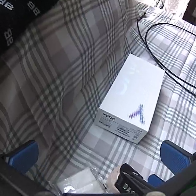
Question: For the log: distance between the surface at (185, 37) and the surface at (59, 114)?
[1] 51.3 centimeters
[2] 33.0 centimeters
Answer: 1

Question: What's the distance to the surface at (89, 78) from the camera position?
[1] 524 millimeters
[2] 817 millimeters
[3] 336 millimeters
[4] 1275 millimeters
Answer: 3

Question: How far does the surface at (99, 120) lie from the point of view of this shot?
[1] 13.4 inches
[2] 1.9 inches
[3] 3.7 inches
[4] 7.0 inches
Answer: 1

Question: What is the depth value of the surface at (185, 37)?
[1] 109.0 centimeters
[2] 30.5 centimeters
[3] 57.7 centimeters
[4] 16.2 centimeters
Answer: 3

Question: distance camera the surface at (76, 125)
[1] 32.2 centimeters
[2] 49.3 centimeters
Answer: 1

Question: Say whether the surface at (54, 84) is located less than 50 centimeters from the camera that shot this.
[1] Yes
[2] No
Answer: 1

